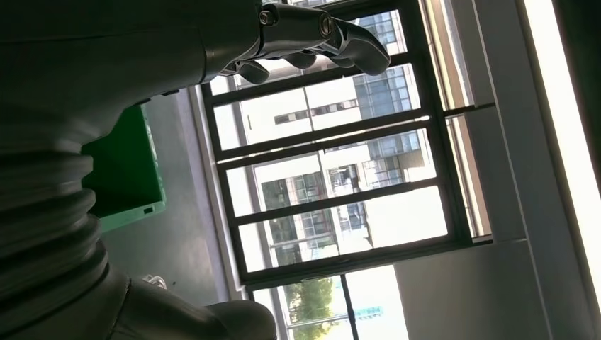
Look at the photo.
With the box near (124, 178) set to zero depth, point (438, 132) sits at 8 feet.
Point (533, 100) is at a depth of 7 feet.
Looking at point (512, 91) and point (426, 112), the one further back is point (426, 112).
The depth of point (313, 108) is 10 feet.
Of point (423, 296) and point (276, 240), nearest the camera position is point (423, 296).
